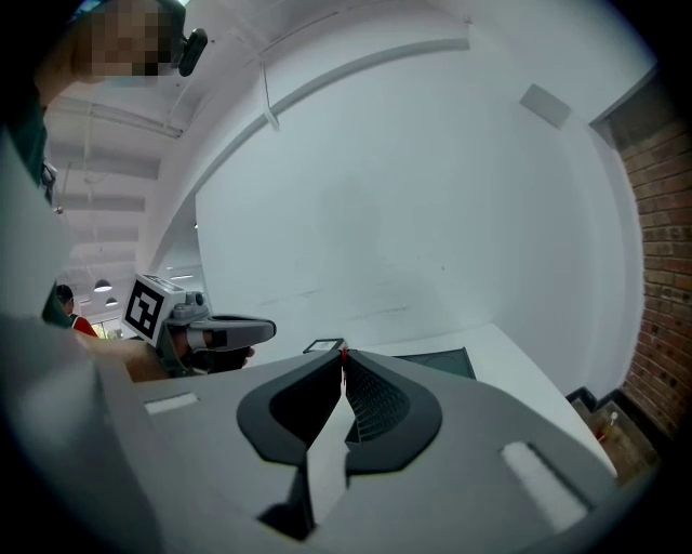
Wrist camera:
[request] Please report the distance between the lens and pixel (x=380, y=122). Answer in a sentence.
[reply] Pixel (x=380, y=122) lies at roughly 54.3 centimetres from the camera.
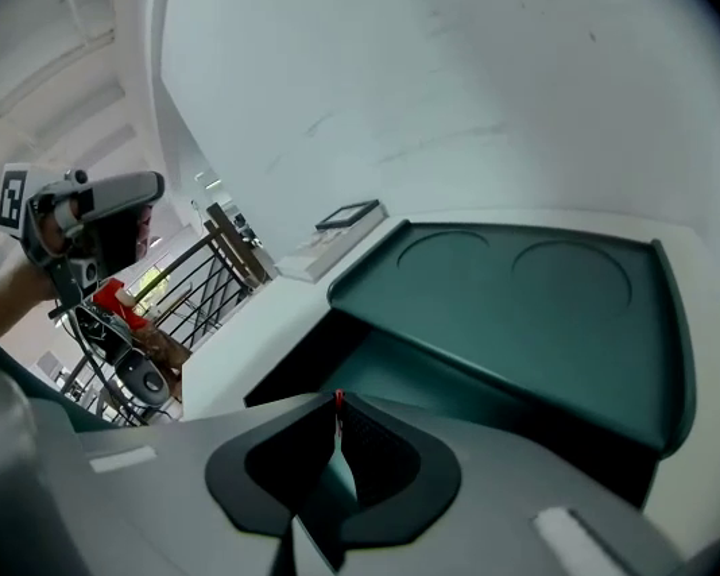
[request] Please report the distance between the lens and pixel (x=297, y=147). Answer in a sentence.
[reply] Pixel (x=297, y=147) lies at roughly 52.1 centimetres from the camera.
